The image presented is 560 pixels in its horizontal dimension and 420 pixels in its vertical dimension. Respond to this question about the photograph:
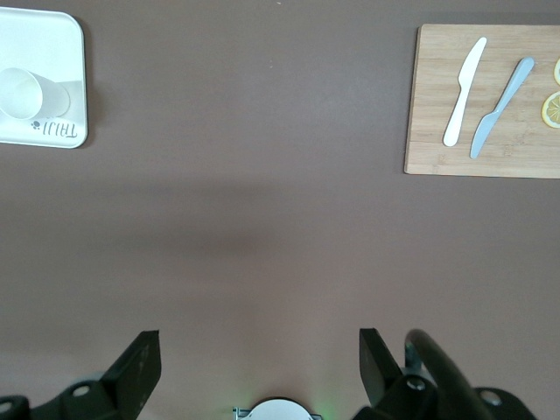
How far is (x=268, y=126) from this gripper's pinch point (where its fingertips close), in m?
0.474

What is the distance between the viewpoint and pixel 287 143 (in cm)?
59.5

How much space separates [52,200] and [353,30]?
2.031ft

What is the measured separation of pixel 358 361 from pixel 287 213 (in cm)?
34.1

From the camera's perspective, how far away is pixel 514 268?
63.0 cm

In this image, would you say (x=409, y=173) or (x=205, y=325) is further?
(x=205, y=325)

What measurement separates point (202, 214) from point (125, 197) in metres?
0.146

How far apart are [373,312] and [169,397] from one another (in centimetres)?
46.8

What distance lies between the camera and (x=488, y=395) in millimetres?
95

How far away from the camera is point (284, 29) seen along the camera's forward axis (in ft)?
1.816

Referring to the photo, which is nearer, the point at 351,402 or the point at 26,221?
the point at 26,221

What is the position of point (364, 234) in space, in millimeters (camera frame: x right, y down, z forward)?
(152, 42, 625)

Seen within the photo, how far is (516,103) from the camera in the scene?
1.824 ft

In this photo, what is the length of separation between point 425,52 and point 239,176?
0.371 m

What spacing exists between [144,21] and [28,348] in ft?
2.264

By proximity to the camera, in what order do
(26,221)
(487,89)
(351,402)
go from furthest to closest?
(351,402), (26,221), (487,89)

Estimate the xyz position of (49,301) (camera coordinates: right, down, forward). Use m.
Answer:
(-0.469, 0.182, 0.676)

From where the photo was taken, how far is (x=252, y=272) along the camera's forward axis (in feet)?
2.128

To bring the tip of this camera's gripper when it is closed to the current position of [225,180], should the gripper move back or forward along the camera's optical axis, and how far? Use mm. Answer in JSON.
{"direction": "forward", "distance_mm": 448}

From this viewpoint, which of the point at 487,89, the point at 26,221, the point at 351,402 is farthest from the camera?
the point at 351,402

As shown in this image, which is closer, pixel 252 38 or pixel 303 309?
pixel 252 38

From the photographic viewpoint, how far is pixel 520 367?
674 mm

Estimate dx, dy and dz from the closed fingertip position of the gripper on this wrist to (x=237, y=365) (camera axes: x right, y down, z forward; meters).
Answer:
(-0.081, 0.257, 0.531)

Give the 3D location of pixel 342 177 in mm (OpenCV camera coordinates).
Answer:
(108, -61, 604)

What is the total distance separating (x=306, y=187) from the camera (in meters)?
0.610

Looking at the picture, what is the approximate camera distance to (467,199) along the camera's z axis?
60.4cm

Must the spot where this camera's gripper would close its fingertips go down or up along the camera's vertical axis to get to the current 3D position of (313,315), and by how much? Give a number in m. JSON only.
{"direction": "down", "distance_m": 0.144}
